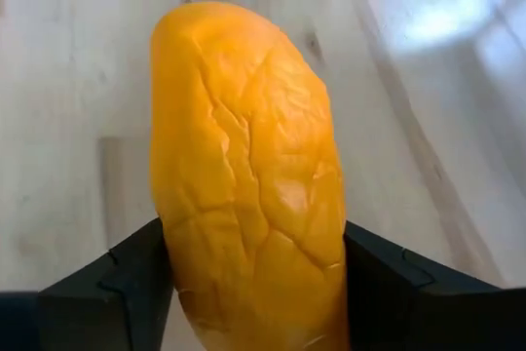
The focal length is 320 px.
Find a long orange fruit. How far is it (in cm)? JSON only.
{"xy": [249, 175], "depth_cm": 7.2}
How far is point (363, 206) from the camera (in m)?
0.160
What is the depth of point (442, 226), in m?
0.161
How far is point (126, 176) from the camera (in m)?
0.152
